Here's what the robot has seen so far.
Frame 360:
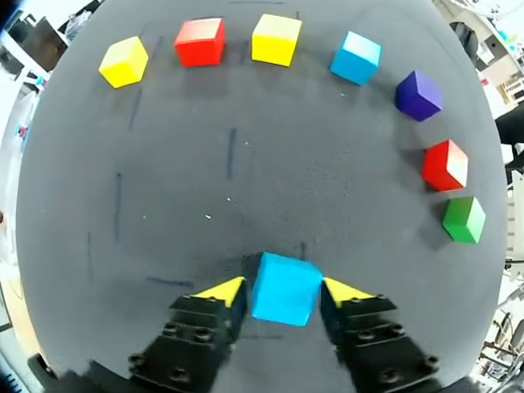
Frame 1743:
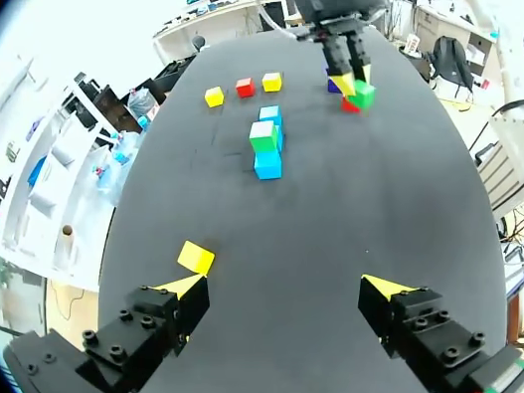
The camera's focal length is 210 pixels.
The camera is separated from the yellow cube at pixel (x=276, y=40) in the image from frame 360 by 116 mm.
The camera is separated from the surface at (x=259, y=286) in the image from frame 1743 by 227 mm.
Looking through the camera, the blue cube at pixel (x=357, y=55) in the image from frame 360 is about 114 mm away.
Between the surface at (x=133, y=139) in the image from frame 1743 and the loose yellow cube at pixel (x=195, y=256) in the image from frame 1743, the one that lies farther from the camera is the surface at (x=133, y=139) in the image from frame 1743.
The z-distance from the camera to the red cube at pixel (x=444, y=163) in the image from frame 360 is 110 mm.
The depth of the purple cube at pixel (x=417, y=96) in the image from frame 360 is 116 mm.
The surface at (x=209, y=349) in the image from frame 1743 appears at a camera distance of 203 mm.
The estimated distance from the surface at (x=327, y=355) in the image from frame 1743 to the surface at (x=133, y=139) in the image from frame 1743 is 1552 mm.
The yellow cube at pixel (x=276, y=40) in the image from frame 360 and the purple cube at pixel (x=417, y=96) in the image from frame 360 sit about 114 mm from each other.
